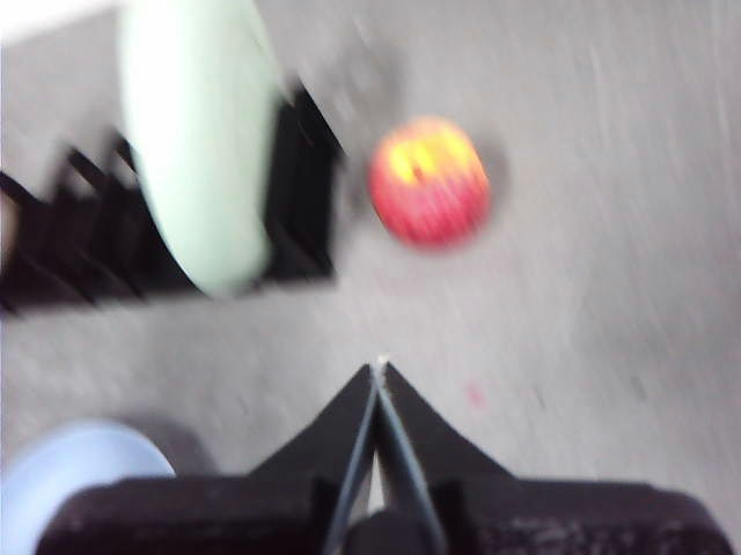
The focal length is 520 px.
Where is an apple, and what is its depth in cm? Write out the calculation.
Position in the image: (430, 180)
Opposite edges: (375, 210), (480, 162)
Span in the image = sqrt((480 - 375)^2 + (210 - 162)^2) = 115 px
Real span ≈ 7.4 cm
Distance from the camera = focal length * real span / span in the image = 520 * 7.4 / 115 = 33.5 cm
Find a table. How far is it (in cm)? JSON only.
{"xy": [580, 290], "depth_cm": 31.7}
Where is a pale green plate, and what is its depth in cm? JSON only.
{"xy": [198, 152], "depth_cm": 25.0}
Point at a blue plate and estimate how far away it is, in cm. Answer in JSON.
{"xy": [75, 479], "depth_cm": 36.9}
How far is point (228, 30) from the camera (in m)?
0.273
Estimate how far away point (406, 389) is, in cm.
11.2
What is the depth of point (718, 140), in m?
0.328
